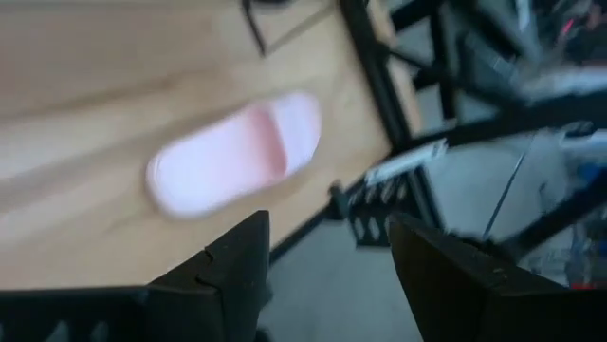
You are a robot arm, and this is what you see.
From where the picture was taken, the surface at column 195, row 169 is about 0.319 meters away.
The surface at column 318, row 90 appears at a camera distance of 0.511 meters.
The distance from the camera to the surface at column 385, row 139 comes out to 0.635 meters.
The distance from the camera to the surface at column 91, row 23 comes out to 0.293 meters.
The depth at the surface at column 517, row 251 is 0.566 meters.
